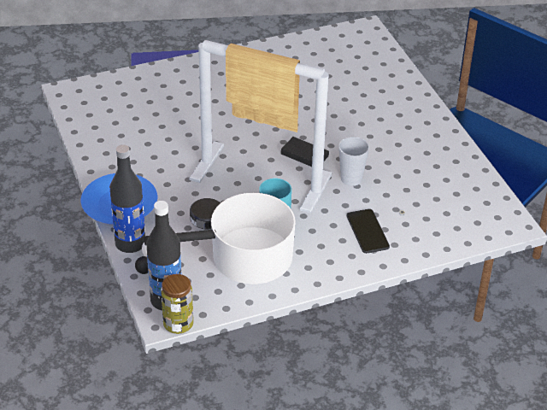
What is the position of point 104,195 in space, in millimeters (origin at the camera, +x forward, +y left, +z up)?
(3160, 432, 25)

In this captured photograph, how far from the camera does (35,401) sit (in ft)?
12.48

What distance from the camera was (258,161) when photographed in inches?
128.94

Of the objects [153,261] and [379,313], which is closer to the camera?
[153,261]

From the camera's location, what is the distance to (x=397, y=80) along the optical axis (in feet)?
11.63

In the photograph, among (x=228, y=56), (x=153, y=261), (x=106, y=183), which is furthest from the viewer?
(x=106, y=183)

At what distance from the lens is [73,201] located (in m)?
4.47

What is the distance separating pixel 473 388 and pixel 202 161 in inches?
48.53

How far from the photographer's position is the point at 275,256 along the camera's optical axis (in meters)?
2.90

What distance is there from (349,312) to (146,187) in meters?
1.17

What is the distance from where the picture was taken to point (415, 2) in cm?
539.0

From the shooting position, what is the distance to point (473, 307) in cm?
412.3

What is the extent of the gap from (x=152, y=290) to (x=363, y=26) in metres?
1.28

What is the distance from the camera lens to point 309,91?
3.50 m

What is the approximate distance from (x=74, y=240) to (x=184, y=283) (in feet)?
5.38

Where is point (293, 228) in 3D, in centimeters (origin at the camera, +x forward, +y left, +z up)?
(292.3, -4.8, -5.6)

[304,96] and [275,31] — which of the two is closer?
[304,96]
